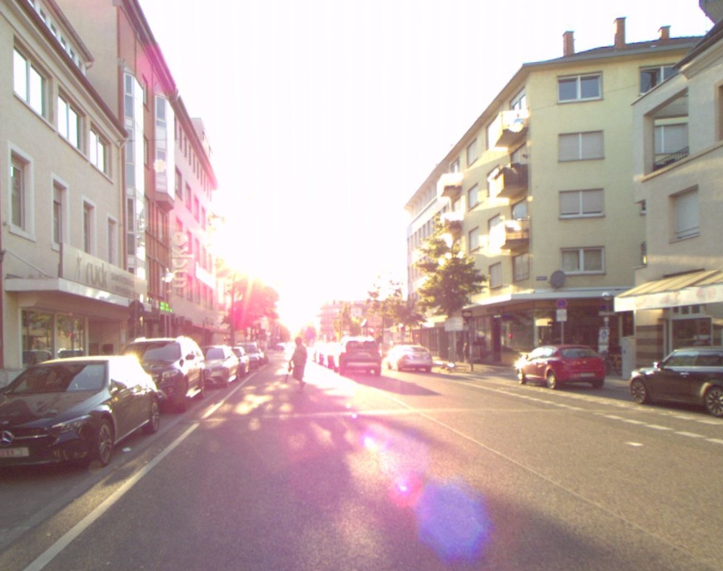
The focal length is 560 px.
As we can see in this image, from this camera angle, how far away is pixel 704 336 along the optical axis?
64.3 feet

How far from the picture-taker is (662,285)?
68.8 feet

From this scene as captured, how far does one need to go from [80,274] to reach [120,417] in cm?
802

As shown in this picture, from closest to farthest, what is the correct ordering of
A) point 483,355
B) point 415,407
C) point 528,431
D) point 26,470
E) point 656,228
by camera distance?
point 26,470 < point 528,431 < point 415,407 < point 656,228 < point 483,355

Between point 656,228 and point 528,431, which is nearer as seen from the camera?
point 528,431

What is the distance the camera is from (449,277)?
103 ft

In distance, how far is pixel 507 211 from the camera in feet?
116

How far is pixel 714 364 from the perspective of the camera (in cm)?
1244

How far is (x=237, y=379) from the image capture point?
2239 centimetres

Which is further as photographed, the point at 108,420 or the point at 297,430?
the point at 297,430

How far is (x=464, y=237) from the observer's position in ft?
143

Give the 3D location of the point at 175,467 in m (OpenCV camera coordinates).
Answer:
(-2.59, 2.50, 7.31)

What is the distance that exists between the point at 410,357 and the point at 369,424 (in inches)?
722

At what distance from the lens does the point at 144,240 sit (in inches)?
940

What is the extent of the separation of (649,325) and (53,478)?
20702 mm

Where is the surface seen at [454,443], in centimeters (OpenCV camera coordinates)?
(141, 249, 873)

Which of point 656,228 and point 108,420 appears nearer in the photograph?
point 108,420

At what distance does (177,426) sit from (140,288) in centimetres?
1053

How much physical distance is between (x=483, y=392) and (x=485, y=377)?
8707mm

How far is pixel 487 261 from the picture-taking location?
38.6 m

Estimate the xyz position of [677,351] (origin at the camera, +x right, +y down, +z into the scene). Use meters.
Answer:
(11.62, 2.57, 21.78)

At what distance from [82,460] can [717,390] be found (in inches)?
462

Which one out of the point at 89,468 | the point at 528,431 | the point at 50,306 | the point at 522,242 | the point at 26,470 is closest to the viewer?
the point at 26,470
